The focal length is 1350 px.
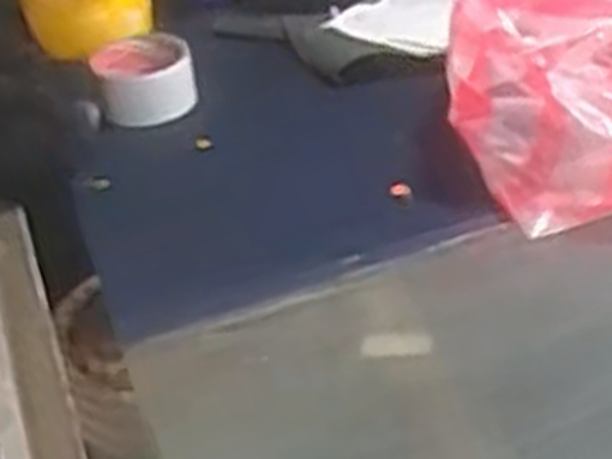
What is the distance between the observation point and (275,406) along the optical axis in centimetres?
85.4

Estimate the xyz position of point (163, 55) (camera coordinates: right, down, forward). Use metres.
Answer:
(-0.126, -0.155, 1.213)

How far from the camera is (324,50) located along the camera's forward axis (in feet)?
4.020

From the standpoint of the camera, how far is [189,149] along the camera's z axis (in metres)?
1.191

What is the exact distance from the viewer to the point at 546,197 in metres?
0.983

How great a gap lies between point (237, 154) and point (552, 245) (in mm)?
314

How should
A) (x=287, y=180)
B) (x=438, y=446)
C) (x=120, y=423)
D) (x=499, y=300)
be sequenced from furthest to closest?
(x=120, y=423) → (x=287, y=180) → (x=499, y=300) → (x=438, y=446)

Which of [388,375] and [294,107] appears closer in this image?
[388,375]

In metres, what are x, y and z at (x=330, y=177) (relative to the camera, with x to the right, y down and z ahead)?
(0.020, -0.044, 1.148)

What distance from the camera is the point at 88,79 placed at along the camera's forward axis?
3.857ft

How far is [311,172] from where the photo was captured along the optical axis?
3.778 ft

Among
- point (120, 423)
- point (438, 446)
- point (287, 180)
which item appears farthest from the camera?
point (120, 423)

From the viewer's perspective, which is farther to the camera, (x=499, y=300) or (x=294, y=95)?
(x=294, y=95)

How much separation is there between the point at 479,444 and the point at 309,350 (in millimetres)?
147

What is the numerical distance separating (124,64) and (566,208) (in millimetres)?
443

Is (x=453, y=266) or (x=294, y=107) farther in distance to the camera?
(x=294, y=107)

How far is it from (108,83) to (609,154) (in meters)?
0.442

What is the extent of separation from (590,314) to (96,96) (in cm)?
49.0

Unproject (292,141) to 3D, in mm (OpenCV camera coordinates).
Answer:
(-12, -76, 1163)

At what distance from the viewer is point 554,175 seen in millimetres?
996

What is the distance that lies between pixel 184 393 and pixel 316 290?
0.135 metres

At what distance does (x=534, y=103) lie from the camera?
99.7 cm

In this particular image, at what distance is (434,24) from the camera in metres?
1.307
